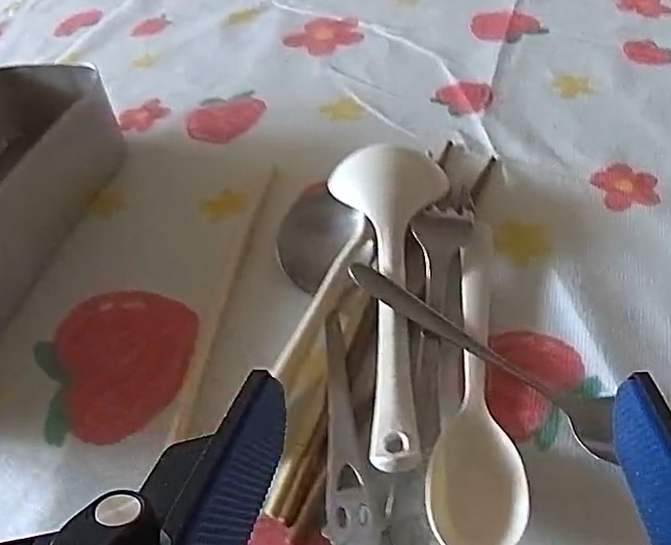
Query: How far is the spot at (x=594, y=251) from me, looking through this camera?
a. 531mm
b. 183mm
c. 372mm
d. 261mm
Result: d
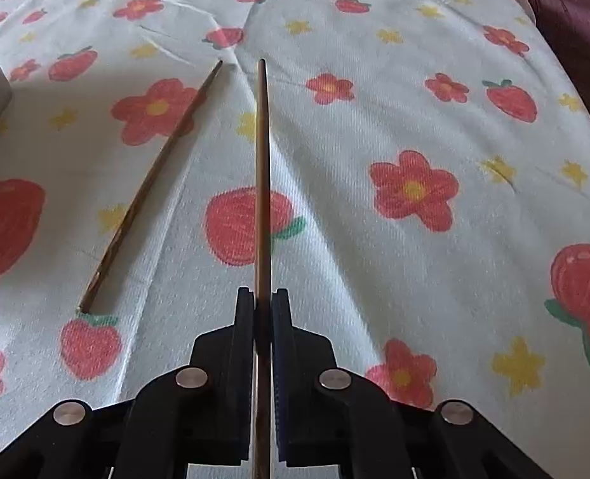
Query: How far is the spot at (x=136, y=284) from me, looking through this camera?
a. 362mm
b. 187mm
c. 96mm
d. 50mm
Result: b
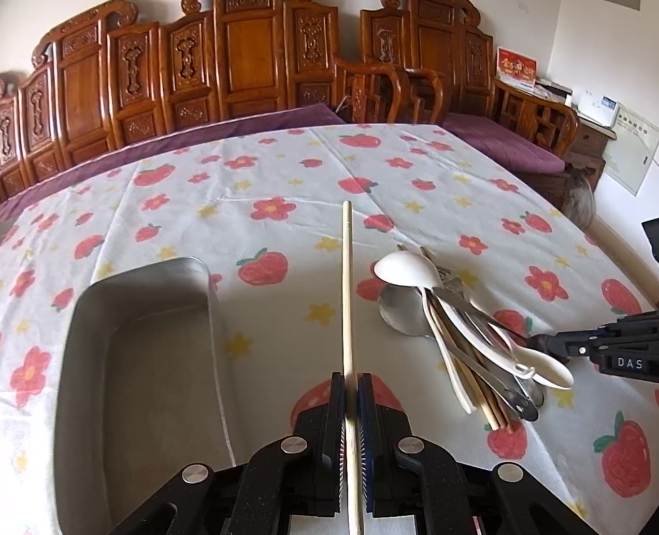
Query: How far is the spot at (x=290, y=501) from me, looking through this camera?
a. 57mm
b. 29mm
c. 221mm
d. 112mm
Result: a
